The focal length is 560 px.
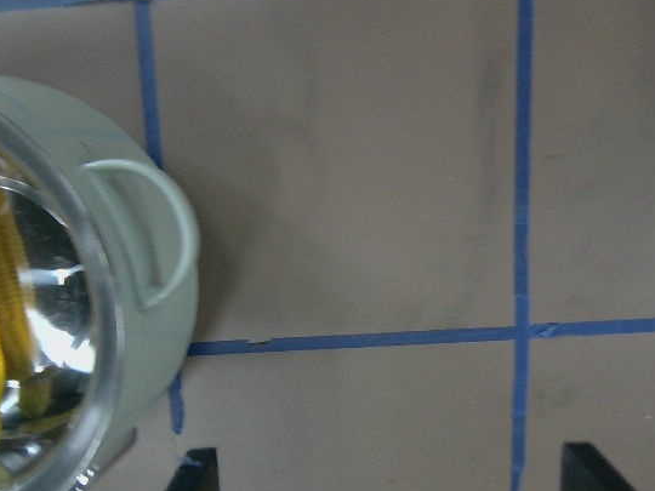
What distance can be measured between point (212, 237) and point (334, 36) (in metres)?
0.15

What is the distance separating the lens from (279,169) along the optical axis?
0.37m

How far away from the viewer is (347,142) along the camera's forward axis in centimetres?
37.0

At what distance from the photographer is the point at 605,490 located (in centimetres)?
11.8

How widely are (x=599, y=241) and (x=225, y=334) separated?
0.26 meters

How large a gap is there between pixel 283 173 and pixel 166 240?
0.11 metres

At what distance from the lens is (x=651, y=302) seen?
0.38m

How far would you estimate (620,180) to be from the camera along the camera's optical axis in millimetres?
367

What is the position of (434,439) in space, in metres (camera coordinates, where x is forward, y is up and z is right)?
(0.401, -0.140, 0.077)

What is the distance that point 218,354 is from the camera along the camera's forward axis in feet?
1.30

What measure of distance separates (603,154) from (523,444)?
0.21m

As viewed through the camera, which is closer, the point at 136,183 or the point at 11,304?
the point at 136,183

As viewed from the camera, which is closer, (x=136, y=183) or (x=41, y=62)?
(x=136, y=183)

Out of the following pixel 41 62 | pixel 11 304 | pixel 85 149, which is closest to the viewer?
pixel 85 149

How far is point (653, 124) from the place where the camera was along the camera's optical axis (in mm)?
361

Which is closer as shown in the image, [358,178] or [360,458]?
[358,178]

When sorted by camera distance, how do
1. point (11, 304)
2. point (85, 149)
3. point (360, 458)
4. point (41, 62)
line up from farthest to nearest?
point (360, 458) > point (41, 62) > point (11, 304) > point (85, 149)

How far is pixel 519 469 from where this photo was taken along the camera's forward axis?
0.40 metres

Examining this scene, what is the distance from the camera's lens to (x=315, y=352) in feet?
1.29

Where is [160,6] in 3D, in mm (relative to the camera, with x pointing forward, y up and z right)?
(362, 151, -105)

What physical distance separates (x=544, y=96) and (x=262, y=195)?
19.4cm

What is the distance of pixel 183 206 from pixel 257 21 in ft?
0.49

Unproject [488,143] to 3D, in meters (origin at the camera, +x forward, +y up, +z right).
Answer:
(0.367, 0.067, 0.105)
